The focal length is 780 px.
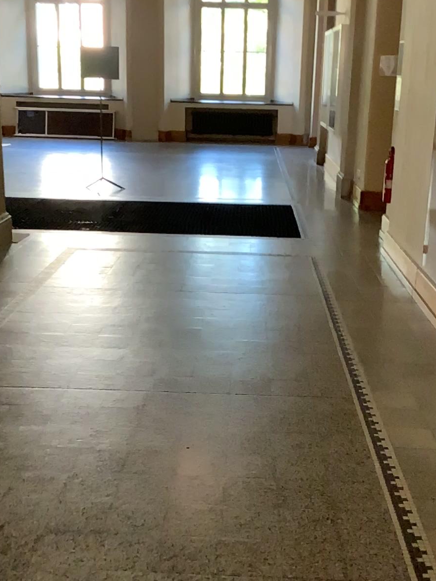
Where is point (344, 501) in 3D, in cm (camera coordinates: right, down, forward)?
(46, 77, 288)

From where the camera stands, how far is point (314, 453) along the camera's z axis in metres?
3.26

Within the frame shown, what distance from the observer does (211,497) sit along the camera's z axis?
290 centimetres

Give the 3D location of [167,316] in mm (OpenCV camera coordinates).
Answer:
(-307, 163, 4817)

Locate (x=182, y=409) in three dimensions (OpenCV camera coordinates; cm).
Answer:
(-16, 55, 367)

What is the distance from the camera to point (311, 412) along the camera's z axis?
12.0ft

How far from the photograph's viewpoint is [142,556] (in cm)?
255

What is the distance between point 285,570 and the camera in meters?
2.49

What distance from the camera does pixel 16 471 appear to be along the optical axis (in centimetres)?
303

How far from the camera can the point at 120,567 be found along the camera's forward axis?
2.49 meters

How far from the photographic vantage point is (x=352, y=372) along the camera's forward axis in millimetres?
4119

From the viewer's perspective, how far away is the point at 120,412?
361 centimetres
